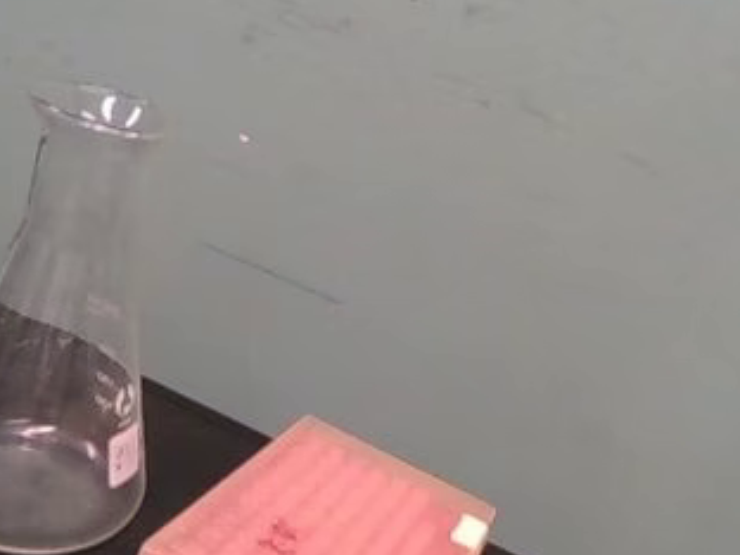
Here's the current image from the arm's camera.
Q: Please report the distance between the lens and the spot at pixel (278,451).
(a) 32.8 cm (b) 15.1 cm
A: a
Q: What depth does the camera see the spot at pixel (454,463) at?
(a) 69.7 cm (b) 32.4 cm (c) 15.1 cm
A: a
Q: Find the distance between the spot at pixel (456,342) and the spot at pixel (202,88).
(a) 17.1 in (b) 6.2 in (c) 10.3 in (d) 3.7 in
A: c
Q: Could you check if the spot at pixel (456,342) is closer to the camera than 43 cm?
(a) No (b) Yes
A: a
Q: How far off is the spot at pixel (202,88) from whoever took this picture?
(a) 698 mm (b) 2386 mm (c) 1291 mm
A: a
